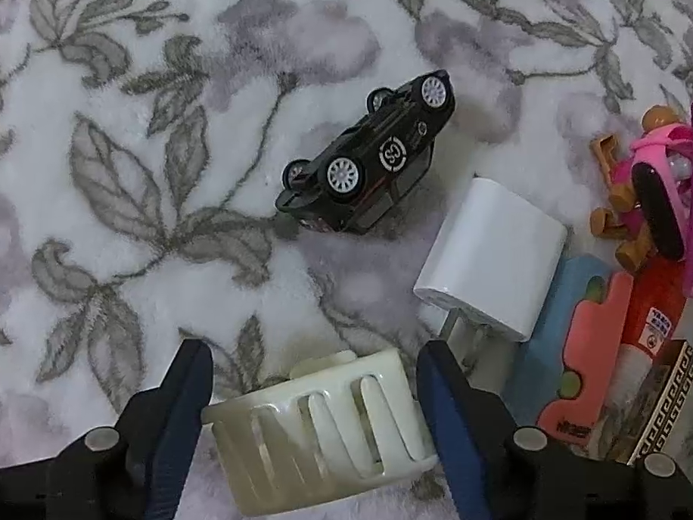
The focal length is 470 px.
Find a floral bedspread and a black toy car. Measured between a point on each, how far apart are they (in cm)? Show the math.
Floral bedspread: pixel (11, 99), depth ≈ 15.8 cm
Black toy car: pixel (373, 164), depth ≈ 13.8 cm
Gap across the image ≈ 14.6 cm
Depth gap = 15.8 - 13.8 = 2.0 cm
Distance = √(gap across the image² + depth gap²) = √(14.6² + 2.0²) = 14.7 cm
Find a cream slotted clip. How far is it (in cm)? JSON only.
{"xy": [340, 431], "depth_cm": 10.1}
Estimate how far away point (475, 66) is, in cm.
18.5
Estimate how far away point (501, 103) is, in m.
0.183
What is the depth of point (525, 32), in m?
0.194
